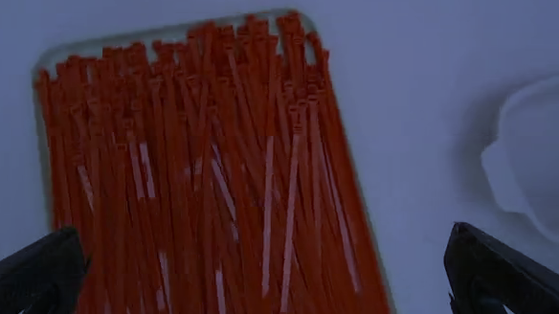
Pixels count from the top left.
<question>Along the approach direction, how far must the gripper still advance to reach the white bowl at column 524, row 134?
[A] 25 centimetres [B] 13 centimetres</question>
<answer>[A]</answer>
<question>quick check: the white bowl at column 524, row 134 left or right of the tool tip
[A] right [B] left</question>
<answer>[A]</answer>
